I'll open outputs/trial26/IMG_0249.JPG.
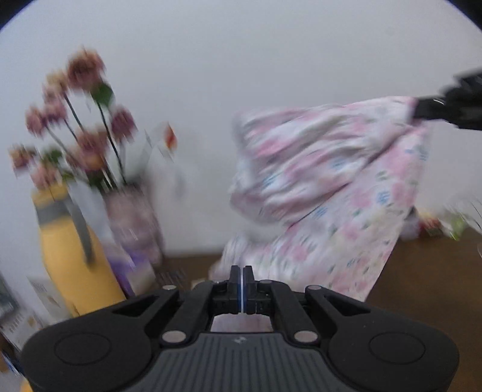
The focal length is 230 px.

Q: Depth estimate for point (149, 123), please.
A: Roughly 51.8 cm
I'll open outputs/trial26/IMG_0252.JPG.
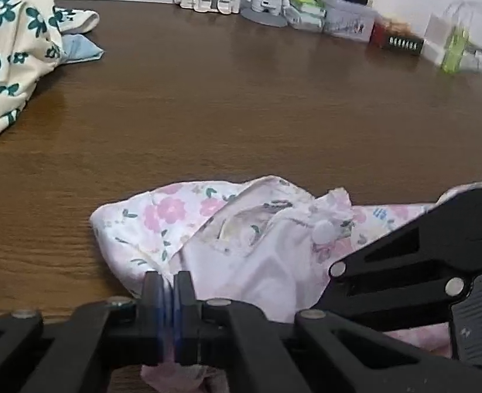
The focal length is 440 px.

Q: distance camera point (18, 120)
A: Roughly 32.2 cm
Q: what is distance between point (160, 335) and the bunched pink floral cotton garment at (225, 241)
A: Roughly 9.0 cm
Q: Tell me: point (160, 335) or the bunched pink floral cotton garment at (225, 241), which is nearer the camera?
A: Point (160, 335)
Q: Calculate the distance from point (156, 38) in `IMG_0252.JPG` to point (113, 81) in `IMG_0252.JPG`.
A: Roughly 15.4 cm
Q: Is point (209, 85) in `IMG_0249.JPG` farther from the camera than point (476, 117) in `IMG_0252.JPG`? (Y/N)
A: N
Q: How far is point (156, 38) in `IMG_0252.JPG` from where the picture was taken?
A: Roughly 53.3 cm
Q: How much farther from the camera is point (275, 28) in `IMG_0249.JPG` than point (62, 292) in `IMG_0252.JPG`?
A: 20.3 cm
